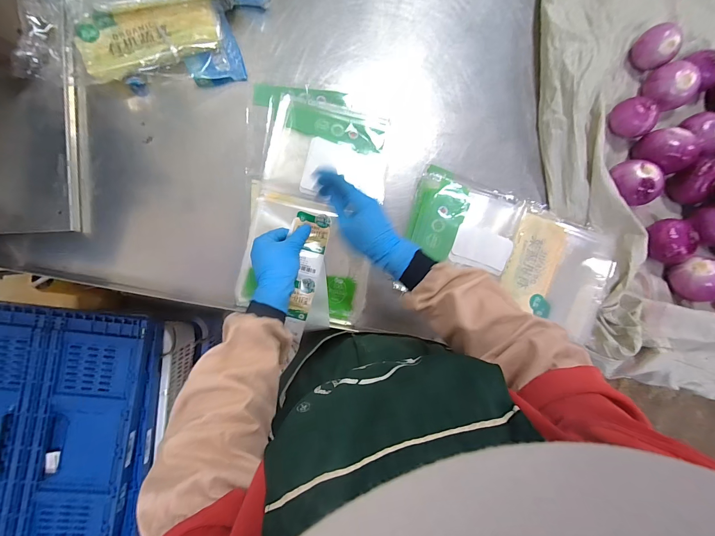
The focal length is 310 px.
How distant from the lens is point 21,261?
53.0 cm

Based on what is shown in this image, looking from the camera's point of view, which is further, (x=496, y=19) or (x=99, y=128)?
(x=496, y=19)

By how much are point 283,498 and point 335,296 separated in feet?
1.074

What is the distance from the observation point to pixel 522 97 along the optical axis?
0.612m

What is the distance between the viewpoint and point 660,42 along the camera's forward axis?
0.576 m

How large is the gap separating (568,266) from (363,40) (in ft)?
1.872

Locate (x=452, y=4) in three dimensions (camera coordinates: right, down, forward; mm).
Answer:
(182, -507, 595)

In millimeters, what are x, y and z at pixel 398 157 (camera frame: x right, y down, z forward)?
(75, -205, 572)

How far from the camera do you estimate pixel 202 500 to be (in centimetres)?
27.6

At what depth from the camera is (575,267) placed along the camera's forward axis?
58.3 cm

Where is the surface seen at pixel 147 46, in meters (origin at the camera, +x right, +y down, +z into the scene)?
(-0.337, -0.355, 0.497)

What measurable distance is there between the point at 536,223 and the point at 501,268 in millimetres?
117

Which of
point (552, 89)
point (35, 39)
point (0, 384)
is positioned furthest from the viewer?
point (0, 384)

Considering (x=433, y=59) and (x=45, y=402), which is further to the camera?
(x=45, y=402)

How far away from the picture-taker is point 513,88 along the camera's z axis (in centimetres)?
60.5

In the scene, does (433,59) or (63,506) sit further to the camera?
(63,506)

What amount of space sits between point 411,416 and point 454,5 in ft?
2.385

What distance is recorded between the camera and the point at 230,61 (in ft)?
1.745

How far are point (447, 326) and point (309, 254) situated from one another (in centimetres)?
24.5

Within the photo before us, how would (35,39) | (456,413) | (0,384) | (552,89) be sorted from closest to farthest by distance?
1. (456,413)
2. (35,39)
3. (552,89)
4. (0,384)

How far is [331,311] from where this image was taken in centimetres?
55.3

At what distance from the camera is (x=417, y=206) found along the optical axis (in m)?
0.567

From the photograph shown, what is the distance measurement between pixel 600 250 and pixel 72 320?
3.595 feet
